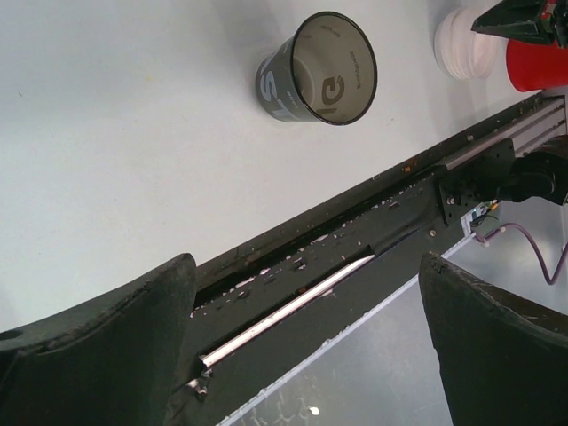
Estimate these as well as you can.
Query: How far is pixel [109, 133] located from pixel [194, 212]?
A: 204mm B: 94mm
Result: B
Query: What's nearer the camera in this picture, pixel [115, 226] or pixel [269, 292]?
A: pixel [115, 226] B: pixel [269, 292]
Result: A
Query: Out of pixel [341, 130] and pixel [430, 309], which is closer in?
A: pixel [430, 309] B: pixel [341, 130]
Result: A
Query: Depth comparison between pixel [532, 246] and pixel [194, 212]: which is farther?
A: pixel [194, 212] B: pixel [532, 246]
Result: B
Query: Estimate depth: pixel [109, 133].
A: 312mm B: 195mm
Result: A
